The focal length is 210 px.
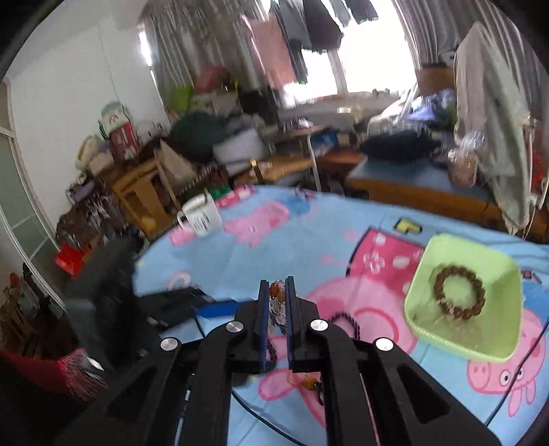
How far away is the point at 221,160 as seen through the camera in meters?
1.635

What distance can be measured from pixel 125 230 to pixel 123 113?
1.122 meters

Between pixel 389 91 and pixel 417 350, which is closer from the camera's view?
pixel 417 350

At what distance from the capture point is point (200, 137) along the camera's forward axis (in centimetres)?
152.3

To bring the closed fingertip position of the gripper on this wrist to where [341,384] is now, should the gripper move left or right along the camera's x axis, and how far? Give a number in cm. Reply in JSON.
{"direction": "right", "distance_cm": 1.7}

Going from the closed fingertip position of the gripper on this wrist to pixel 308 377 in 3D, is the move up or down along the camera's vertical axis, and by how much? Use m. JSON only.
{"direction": "down", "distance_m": 0.130}

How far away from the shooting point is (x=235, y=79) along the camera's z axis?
6.655ft

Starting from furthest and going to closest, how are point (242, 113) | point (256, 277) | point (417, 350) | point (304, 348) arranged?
point (242, 113) → point (256, 277) → point (417, 350) → point (304, 348)

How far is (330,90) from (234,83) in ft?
3.964

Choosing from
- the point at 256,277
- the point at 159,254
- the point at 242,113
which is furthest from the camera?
the point at 242,113

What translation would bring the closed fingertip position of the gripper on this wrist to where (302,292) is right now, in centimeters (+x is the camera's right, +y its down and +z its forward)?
(4.0, 5.5, 18.9)

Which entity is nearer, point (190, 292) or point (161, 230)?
point (190, 292)

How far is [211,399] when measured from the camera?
0.040 meters

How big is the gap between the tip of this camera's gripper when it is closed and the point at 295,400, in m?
0.168

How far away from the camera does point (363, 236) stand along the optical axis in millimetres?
378

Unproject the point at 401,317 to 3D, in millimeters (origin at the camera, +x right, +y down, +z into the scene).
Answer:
(167, 111, 227)

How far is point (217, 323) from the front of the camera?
30.9 cm

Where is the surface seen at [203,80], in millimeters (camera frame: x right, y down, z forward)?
(-844, -1790, 1863)

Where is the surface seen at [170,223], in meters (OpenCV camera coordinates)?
(-0.834, -0.078, 1.506)

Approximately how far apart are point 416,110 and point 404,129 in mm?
774

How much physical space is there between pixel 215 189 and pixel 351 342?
5.870 feet

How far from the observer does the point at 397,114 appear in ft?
3.601

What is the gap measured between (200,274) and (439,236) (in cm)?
44.9

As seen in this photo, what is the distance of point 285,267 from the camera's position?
14.69 inches

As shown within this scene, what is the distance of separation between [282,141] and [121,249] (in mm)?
2003

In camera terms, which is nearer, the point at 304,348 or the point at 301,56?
the point at 304,348

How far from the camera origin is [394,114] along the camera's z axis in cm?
111.8
